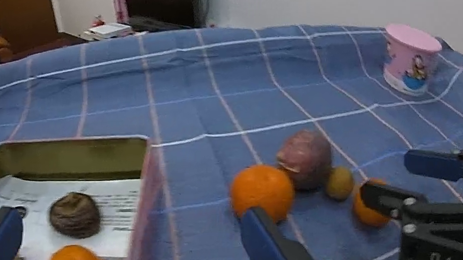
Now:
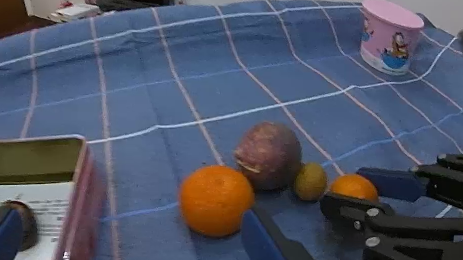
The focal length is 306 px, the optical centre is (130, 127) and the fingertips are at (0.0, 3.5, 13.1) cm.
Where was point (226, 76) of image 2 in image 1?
[264, 94]
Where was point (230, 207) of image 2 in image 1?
[276, 198]
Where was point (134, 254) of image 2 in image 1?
[190, 241]
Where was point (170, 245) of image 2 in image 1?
[222, 233]
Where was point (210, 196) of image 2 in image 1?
[260, 189]
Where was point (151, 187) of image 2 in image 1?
[203, 185]
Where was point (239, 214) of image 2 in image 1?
[283, 205]
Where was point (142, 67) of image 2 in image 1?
[187, 83]
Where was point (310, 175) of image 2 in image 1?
[340, 177]
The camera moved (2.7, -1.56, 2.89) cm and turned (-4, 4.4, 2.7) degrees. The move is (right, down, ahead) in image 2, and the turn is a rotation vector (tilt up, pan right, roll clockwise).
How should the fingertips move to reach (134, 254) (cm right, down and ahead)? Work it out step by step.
In image 1: (190, 241)
Lens distortion: small
With the camera's turn undone = (190, 241) rotated by (4, -4.4, -2.7) degrees = (169, 214)
Disparity in y = 214 - 254 = -40 px
Pixels from centre = 214 - 127 = 87 px
Depth = (focal length * move down - pixels from centre * move ahead) / disparity = (306 * (-1.56) - 87 * 2.89) / (-40) = (-477.36 - 251.43) / (-40) = -728.79 / (-40) = 18.2 cm
Right of the camera ~ 0.3 cm
Down from the camera ~ 8.1 cm
From the fingertips = (right, down, depth) - fingertips = (0.3, 8.1, 18.2) - (0.0, 3.5, 13.1) = (0.3, 4.6, 5.1) cm
Between the fingers? no
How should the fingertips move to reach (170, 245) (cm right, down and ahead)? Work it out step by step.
In image 1: (222, 233)
Lens distortion: significant, but it mostly cancels in the depth
With the camera's turn undone = (222, 233) rotated by (4, -4.4, -2.7) degrees = (199, 204)
Disparity in y = 204 - 245 = -41 px
Pixels from centre = 204 - 127 = 77 px
Depth = (focal length * move down - pixels from centre * move ahead) / disparity = (306 * (-1.56) - 77 * 2.89) / (-41) = (-477.36 - 222.53) / (-41) = -699.89 / (-41) = 17.1 cm
Right of the camera ~ 2.4 cm
Down from the camera ~ 7.1 cm
From the fingertips = (right, down, depth) - fingertips = (2.4, 7.1, 17.1) - (0.0, 3.5, 13.1) = (2.4, 3.6, 4.0) cm
Between the fingers? no
